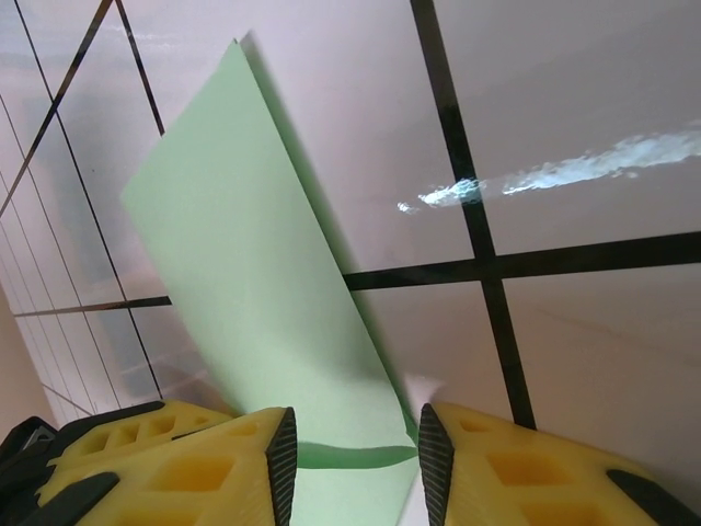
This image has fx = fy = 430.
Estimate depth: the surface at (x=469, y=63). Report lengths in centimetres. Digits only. 6.5
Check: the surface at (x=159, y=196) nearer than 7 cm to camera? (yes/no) no
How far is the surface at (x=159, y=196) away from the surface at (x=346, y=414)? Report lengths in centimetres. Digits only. 10.1
